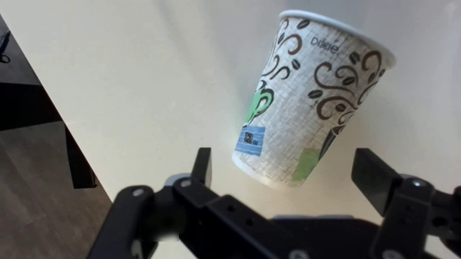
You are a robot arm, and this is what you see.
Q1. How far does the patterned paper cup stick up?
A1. 81 millimeters

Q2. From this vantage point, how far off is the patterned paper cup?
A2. 169 millimeters

